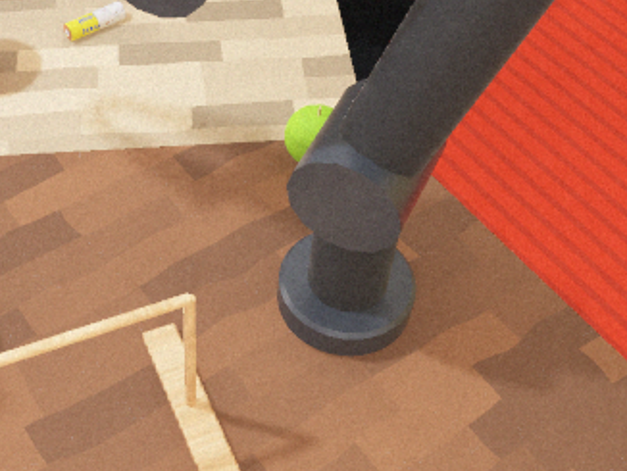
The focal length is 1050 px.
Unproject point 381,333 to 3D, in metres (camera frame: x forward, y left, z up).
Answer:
(0.908, -0.057, -0.083)

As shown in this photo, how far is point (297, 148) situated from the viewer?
3.363ft

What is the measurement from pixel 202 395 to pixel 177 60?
42.3cm

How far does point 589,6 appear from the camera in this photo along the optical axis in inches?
105.04

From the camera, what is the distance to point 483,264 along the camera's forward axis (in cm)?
100.2

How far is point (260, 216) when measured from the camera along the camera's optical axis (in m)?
1.016

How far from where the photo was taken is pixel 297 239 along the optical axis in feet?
3.288

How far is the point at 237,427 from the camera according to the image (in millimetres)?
876

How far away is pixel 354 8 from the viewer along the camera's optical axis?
2.583 meters

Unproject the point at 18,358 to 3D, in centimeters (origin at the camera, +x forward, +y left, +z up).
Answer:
(70.9, 20.3, -8.5)

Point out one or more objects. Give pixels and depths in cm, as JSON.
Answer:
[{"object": "battery", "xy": [95, 22], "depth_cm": 114.5}]

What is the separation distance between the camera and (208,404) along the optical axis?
0.873 m
